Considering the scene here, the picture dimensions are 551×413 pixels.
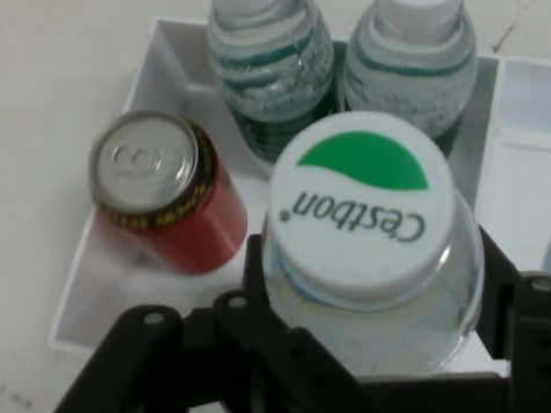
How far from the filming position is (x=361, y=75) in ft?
1.063

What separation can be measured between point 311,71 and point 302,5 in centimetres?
3.4

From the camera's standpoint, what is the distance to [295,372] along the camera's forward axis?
11.0cm

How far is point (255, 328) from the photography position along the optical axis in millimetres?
132

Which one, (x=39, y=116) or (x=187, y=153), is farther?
(x=39, y=116)

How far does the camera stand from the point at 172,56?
42.9 centimetres

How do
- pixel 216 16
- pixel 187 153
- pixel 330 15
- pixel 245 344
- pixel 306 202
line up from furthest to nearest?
pixel 330 15, pixel 187 153, pixel 216 16, pixel 306 202, pixel 245 344

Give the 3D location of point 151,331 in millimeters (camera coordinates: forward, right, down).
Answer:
(133, -23, 24)

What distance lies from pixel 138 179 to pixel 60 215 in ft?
0.488

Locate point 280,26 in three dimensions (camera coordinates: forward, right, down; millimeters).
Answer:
(298, 2, -77)

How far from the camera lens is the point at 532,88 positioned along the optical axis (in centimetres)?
38.3

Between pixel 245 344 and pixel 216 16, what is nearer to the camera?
pixel 245 344

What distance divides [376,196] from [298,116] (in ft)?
0.683

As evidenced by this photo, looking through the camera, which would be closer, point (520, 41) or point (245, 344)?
point (245, 344)

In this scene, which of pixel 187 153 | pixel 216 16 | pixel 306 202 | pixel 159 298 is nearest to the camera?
pixel 306 202

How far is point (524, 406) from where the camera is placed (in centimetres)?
10.2

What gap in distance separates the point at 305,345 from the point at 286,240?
0.032m

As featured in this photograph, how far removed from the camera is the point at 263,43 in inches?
11.94

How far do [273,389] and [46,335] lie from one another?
0.353 m

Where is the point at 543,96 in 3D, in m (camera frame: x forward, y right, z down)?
(0.389, 0.145, -0.060)

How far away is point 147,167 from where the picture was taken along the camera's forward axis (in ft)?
1.087

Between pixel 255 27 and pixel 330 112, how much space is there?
0.293ft

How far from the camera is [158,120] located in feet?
1.114
